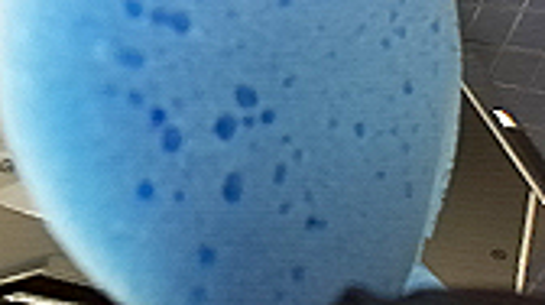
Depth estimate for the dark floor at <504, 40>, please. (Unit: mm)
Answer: roughly 411 millimeters
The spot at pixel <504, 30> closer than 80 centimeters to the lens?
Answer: yes
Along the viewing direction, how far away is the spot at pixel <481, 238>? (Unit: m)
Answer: roughly 0.237 meters
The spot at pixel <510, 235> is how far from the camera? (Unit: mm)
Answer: roughly 226 millimeters
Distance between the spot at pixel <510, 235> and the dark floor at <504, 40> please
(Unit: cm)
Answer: roughly 33.4 centimeters
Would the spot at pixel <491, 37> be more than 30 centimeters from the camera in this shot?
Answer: yes
